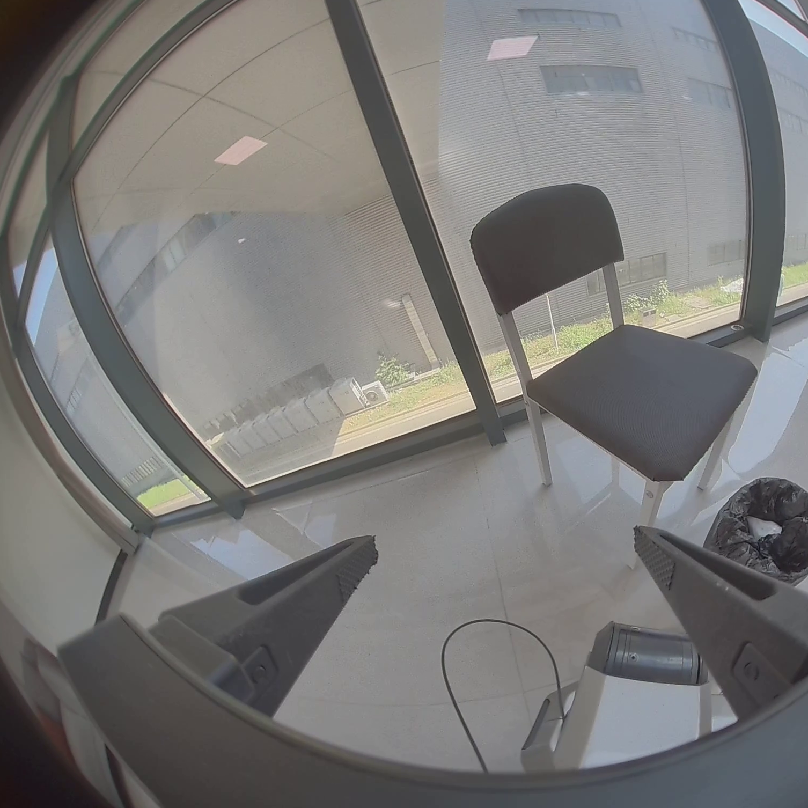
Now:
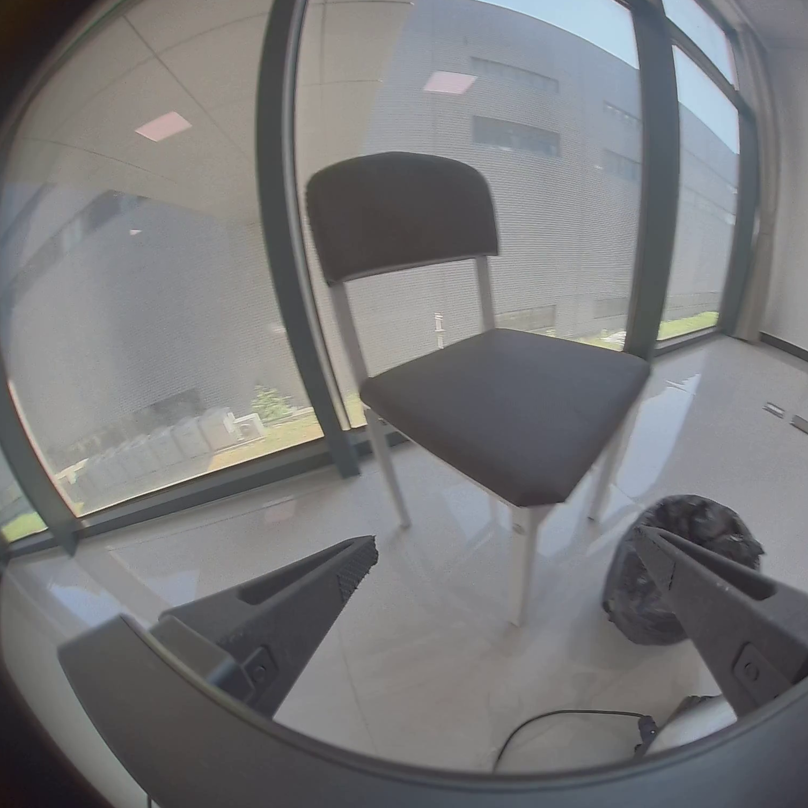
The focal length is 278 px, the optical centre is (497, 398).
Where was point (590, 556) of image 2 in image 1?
[696, 520]
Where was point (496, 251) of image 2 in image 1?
[621, 257]
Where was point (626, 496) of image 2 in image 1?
[733, 472]
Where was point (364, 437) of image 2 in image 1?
[508, 411]
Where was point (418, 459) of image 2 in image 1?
[553, 429]
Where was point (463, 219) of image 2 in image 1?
[593, 237]
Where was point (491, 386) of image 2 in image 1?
[630, 389]
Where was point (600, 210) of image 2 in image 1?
[709, 180]
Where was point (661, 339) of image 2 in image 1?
[780, 304]
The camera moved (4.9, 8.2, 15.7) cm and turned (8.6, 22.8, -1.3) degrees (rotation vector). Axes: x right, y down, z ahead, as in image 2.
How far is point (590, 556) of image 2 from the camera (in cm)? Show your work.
Same point in image 1: (696, 520)
Lens distortion: too large to triangulate
Depth ≈ 58.8 cm
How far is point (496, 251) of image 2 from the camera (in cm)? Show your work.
Same point in image 1: (621, 257)
Lens distortion: too large to triangulate
Depth ≈ 58.2 cm
